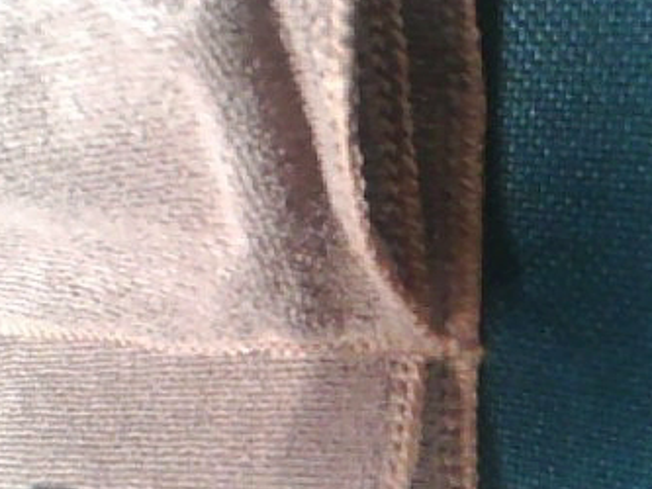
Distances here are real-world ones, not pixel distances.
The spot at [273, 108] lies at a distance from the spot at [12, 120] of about 4.0 centimeters.
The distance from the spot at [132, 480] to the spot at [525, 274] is 6.6 centimeters.
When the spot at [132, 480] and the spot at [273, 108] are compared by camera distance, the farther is the spot at [132, 480].
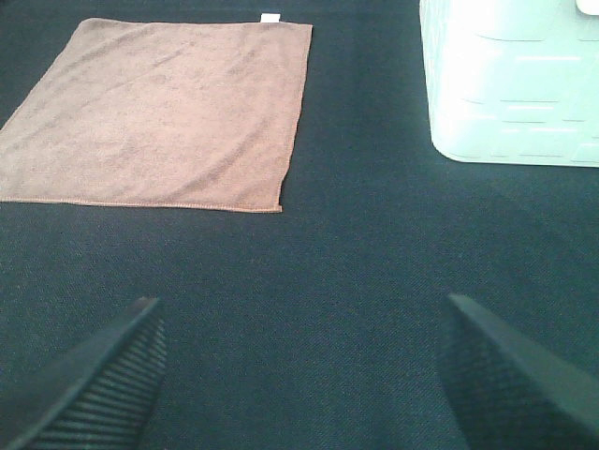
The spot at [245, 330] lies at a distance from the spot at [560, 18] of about 32.7 centimeters.
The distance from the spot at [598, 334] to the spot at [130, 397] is 37.0 centimeters.
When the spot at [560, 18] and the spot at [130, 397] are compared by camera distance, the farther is the spot at [560, 18].
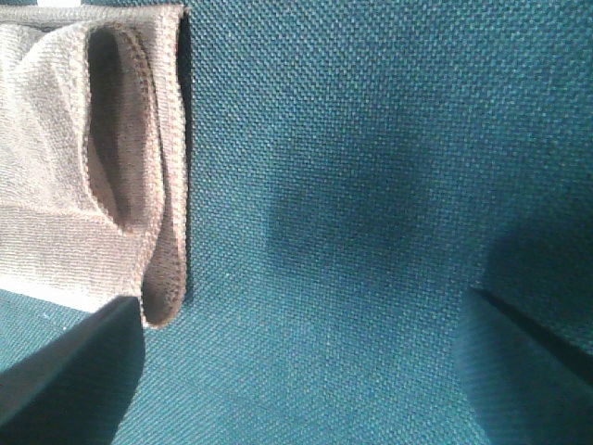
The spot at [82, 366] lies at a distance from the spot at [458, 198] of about 9.6 centimeters.
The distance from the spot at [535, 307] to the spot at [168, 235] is 11.4 centimeters.
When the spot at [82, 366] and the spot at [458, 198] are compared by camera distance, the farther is the spot at [458, 198].
